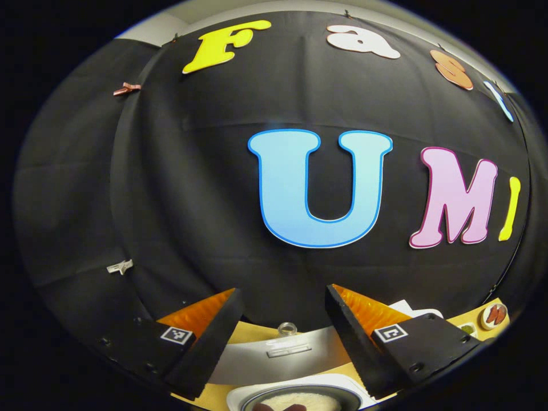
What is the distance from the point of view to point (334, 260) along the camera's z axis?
421 mm

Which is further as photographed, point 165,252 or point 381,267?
point 165,252

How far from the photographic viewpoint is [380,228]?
38.3 centimetres

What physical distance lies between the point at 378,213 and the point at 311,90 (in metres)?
0.373

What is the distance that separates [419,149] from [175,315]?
0.542 meters

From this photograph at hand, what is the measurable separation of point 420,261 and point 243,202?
524 mm

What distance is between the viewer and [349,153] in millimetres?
372

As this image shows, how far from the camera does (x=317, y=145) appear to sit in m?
0.381

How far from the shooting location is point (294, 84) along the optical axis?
1.172ft

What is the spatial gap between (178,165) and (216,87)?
27.2cm

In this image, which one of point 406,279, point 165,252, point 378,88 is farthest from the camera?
point 165,252

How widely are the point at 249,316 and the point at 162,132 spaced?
723 mm

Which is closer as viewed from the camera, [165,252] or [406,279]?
[406,279]

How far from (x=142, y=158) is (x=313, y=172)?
0.522 m

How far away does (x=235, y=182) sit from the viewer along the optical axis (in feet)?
1.430

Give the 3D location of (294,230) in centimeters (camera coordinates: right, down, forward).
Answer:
(4.9, 6.8, 42.6)

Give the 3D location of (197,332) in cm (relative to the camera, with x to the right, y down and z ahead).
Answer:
(-4.4, 8.0, 7.1)

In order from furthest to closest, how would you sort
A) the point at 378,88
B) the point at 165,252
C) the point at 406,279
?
the point at 165,252, the point at 406,279, the point at 378,88

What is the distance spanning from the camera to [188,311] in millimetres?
94

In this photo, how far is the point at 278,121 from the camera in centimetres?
38.7

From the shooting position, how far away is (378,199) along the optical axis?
37.4 centimetres

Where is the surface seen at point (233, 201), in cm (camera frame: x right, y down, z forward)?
(-10.0, -1.1, 44.5)
